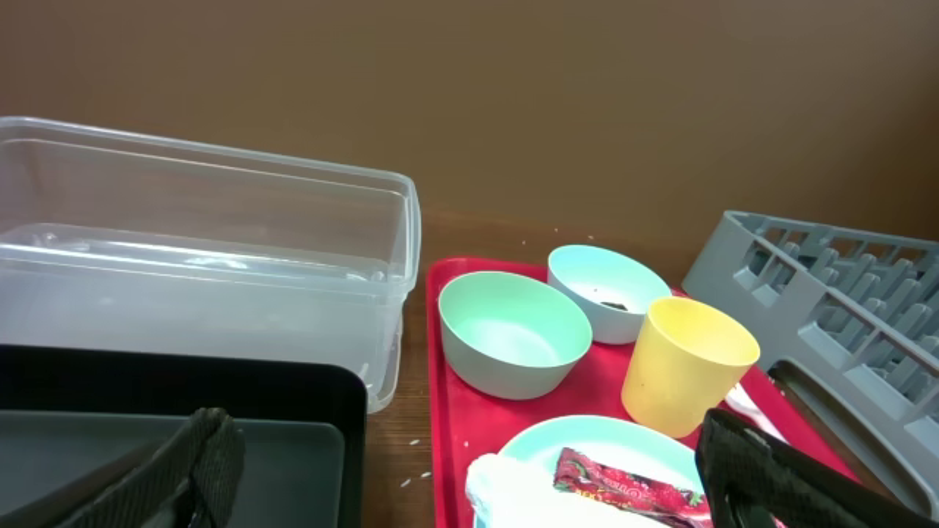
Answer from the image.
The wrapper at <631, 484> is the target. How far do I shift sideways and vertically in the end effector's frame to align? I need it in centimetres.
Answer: right 9.8, then down 17.4
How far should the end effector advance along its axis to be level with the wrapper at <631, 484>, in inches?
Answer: 5.1
